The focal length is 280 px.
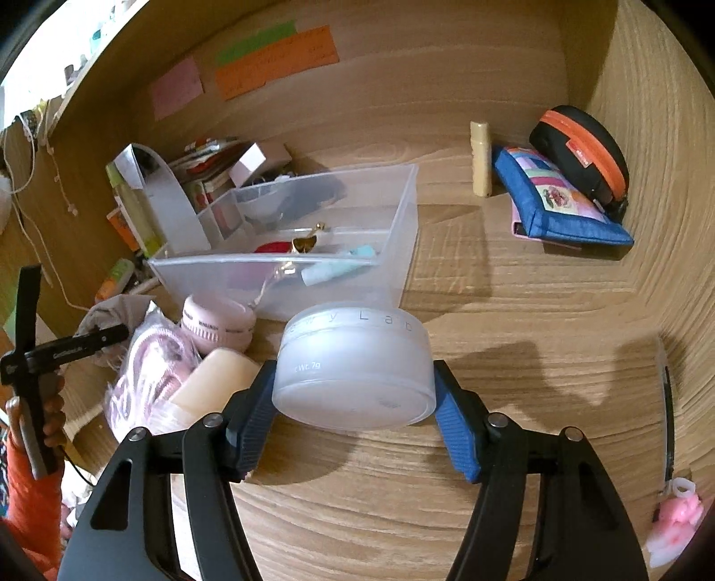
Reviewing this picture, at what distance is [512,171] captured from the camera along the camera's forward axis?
0.239 meters

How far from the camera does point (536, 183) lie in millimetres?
200

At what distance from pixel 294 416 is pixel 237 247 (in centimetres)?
30.0

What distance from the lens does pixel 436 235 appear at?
0.280m

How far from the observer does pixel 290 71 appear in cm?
29.1

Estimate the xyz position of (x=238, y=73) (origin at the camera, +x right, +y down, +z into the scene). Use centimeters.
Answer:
(-18.0, -34.8, 29.6)

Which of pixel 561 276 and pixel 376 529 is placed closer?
pixel 376 529

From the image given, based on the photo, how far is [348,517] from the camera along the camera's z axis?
112 millimetres

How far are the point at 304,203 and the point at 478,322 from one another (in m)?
0.240

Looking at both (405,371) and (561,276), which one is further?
(561,276)

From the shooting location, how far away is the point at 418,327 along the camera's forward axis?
0.348 ft

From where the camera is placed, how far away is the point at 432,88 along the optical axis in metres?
0.276

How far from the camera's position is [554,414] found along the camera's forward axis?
0.122m

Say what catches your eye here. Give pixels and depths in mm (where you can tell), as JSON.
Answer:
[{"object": "frosted round jar", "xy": [355, 371], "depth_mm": 86}, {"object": "clear plastic bin", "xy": [291, 250]}]

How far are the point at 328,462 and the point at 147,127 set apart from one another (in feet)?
2.136

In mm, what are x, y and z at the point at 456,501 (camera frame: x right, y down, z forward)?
(53, 106, 106)

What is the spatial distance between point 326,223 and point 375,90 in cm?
20.2

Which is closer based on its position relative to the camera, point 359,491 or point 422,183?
point 359,491
